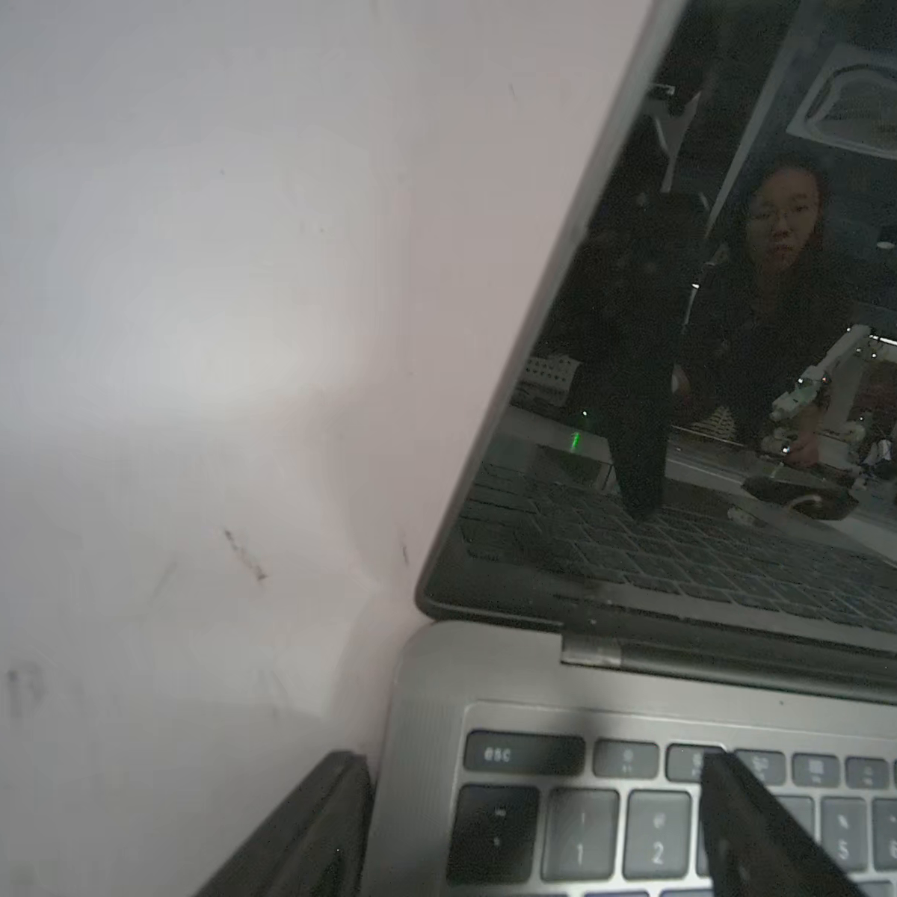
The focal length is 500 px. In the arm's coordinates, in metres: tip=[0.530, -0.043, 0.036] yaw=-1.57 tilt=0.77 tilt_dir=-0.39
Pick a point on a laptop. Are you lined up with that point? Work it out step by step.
Laptop: pixel (551, 717)
Going straight down, the gripper lands at: (472, 735)
Error right in the picture ≈ 0.019 m
Error up in the picture ≈ 0.002 m
Picture right, in the arm's axes = (cos(yaw), sin(yaw)) = (cos(-1.57), sin(-1.57)) = (0.001, -1.000)
Picture up, in the arm's axes = (-sin(yaw), cos(yaw)) = (1.000, 0.001)
Move = error right * picture right + error up * picture up = 0.019 * (0.001, -1.000) + 0.002 * (1.000, 0.001) = (0.002, -0.019) m
Goal = tip + move = (0.530, -0.043) + (0.002, -0.019) = (0.532, -0.062) m
Distance to move = sqrt(0.002^2 + (-0.019)^2) = 0.019 m
Lined up (within 0.02 m)? 0.019 < 0.02, so yes
